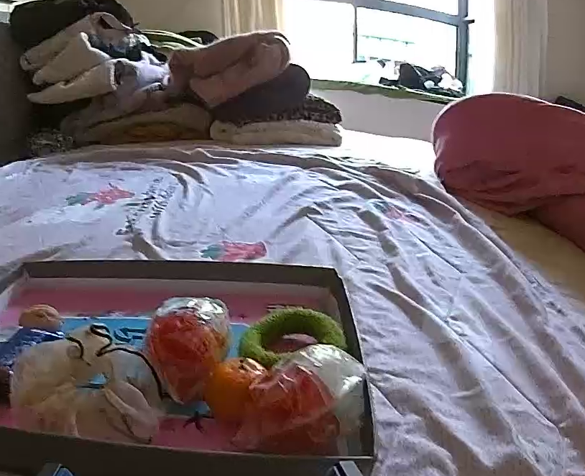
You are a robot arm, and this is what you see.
Operator: Is the spot at x=389, y=134 more than 200 centimetres from where the picture was taken?
Robot: Yes.
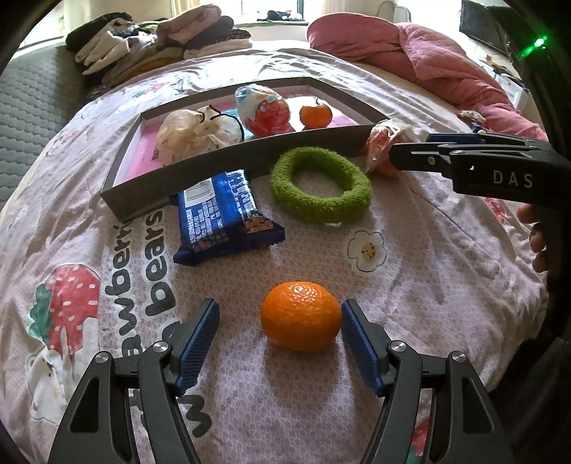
Operator: Is the spot at x=258, y=366 more than 20 centimetres from where the picture was taken?
Robot: No.
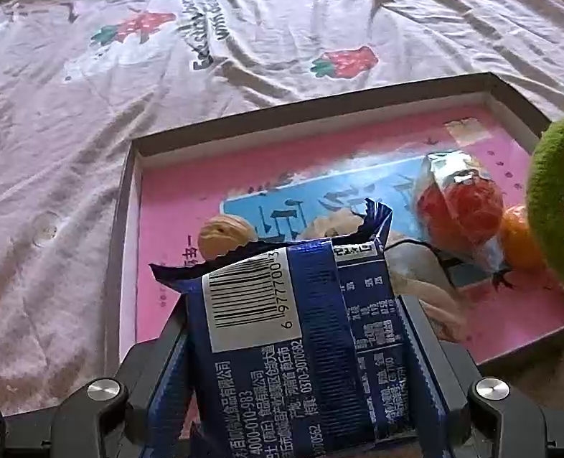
Operator: Is the spot at x=353, y=334 more than 4 centimetres from where the picture was taken?
Robot: Yes.
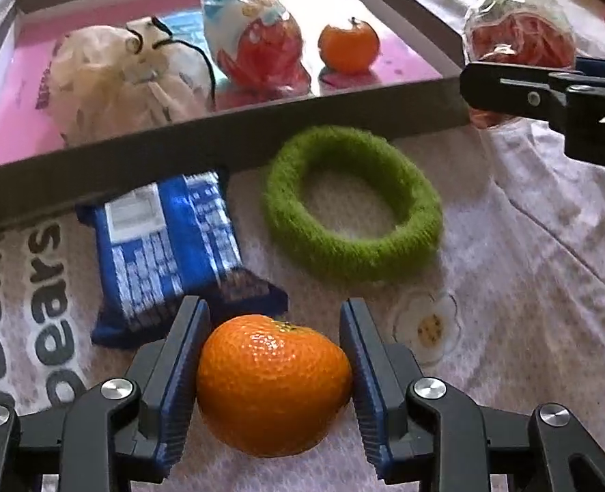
Operator: Is the spot at x=298, y=444 more than 6 centimetres from where the picture was taken?
Robot: Yes.
